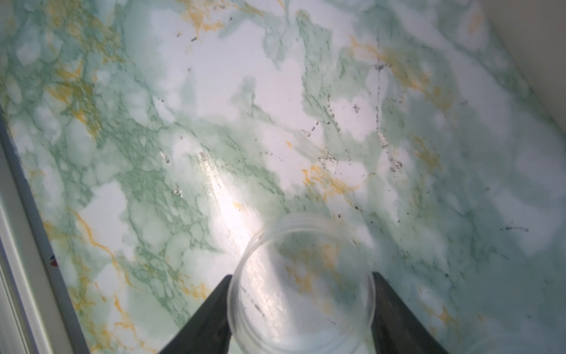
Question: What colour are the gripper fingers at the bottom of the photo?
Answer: Black

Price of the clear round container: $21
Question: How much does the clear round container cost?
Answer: The clear round container costs $21.

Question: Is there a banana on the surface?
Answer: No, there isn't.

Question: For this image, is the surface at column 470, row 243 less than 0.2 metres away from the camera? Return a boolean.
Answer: True

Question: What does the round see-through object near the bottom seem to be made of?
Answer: It seems to be made of clear plastic or glass.

